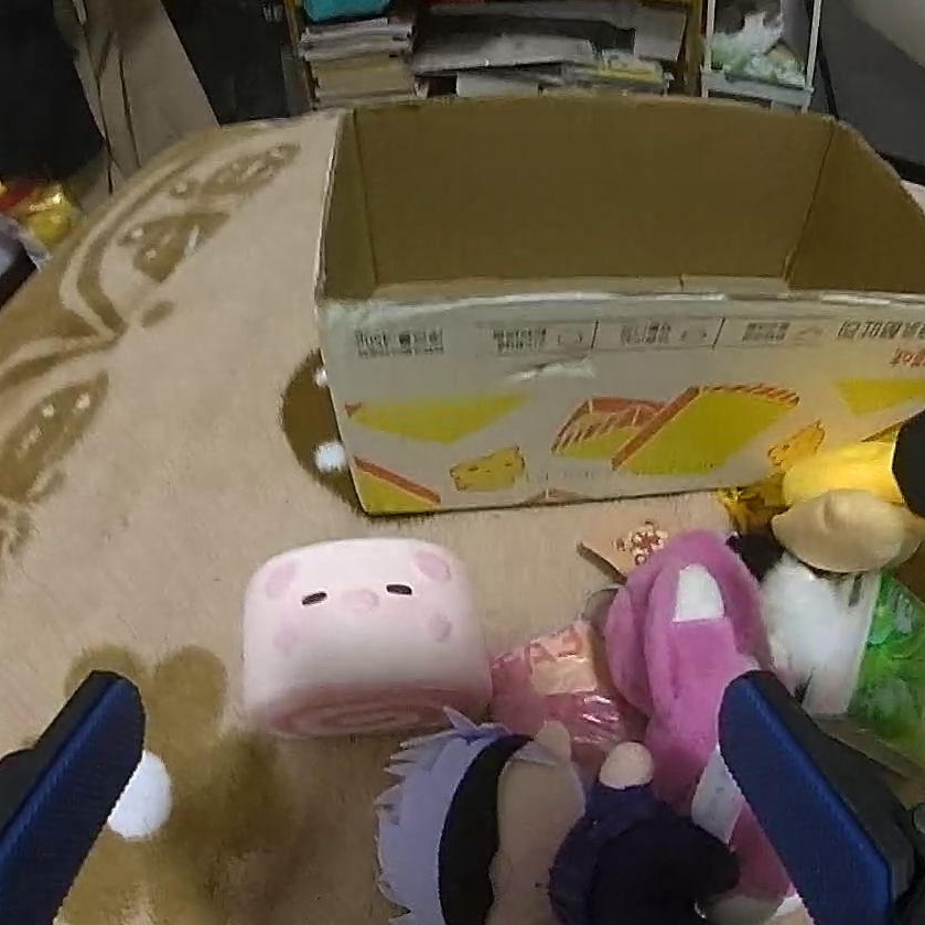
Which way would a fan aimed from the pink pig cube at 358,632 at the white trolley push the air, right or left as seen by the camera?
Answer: Right.
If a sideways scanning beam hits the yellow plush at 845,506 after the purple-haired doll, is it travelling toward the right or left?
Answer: Right.
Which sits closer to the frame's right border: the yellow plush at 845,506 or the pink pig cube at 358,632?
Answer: The yellow plush.
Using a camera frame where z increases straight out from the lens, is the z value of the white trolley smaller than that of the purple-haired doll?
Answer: No.
